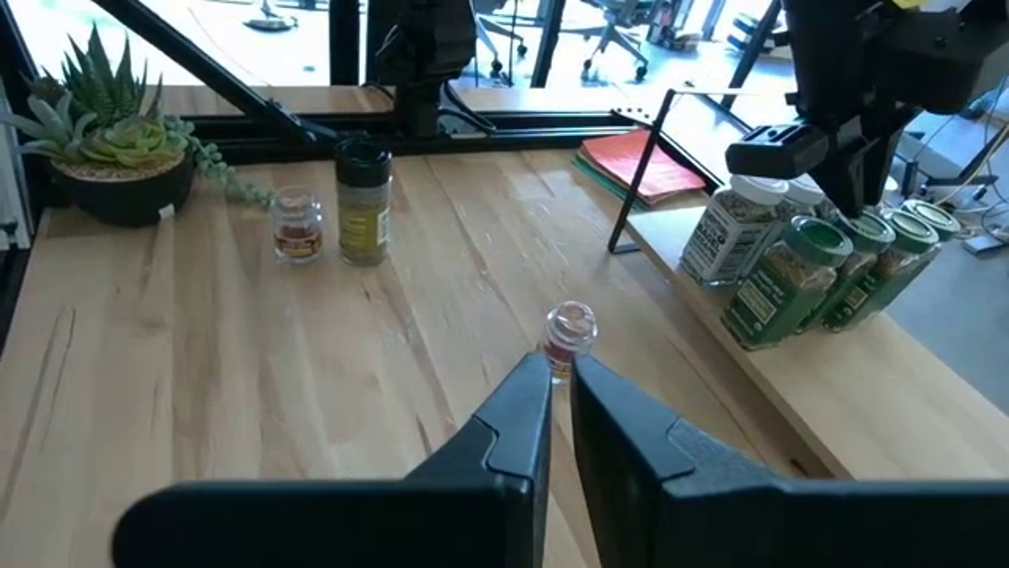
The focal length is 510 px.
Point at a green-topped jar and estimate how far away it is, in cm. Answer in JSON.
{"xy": [888, 278], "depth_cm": 41.3}
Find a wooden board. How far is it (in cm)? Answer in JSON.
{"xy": [888, 415], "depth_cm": 39.8}
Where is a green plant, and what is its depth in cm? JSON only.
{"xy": [57, 131], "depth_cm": 39.3}
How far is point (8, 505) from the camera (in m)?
0.28
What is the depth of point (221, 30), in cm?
268.1
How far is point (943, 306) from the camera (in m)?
2.13
